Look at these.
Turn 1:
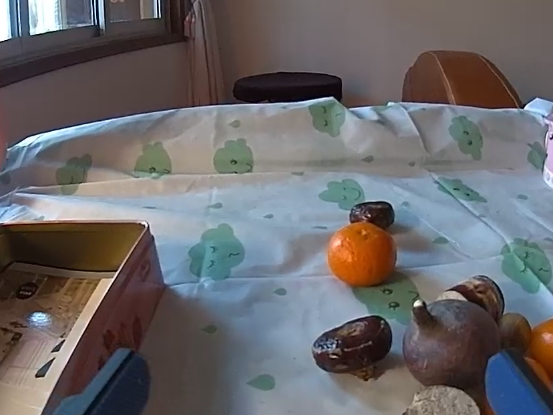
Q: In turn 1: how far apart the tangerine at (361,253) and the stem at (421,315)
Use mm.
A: I get 79mm.
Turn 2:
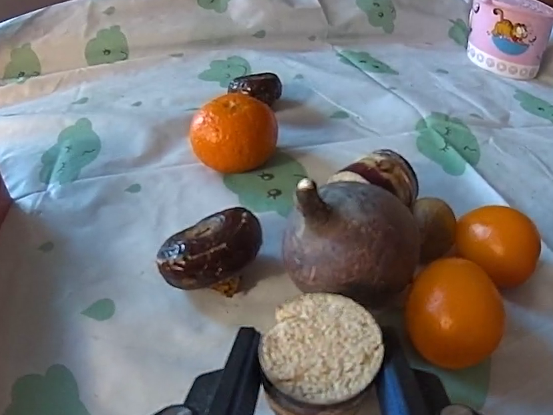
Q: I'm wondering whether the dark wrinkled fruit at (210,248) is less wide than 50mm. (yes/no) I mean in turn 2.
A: Yes.
